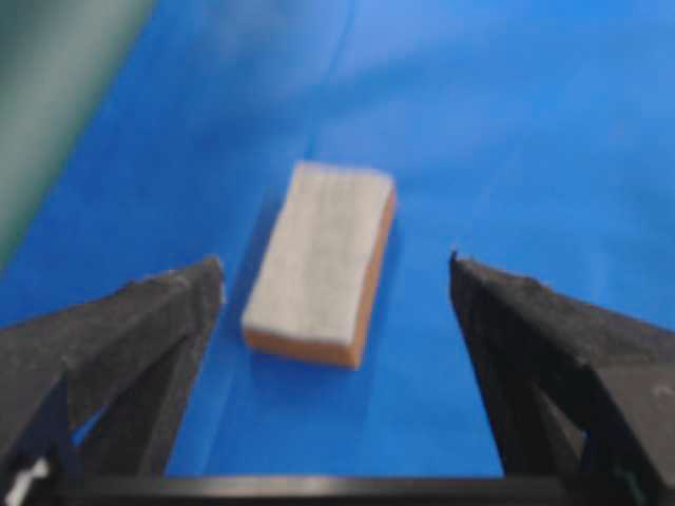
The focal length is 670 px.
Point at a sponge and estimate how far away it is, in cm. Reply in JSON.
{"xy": [322, 264], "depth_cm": 33.4}
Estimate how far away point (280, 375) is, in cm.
32.6
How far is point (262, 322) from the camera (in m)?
0.321
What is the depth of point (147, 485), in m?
0.091
